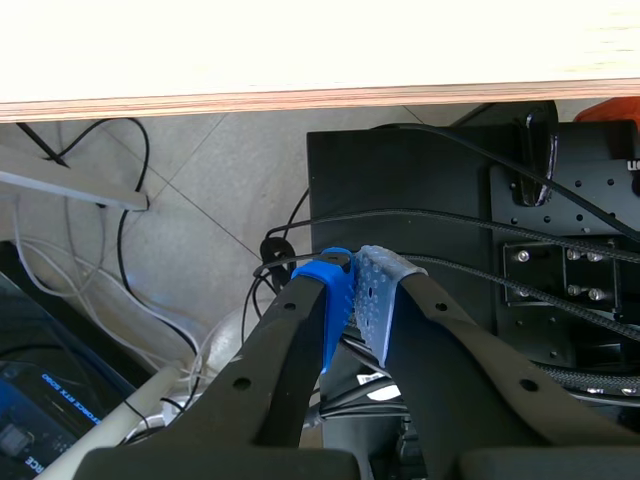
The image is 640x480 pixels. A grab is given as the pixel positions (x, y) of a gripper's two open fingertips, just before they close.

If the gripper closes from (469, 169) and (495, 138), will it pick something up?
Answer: Yes

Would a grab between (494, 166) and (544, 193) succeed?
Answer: Yes

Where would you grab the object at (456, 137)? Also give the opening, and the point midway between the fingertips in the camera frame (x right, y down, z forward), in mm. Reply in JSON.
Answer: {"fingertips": [[467, 164], [491, 139]], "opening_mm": 30, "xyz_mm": [137, -84, 341]}

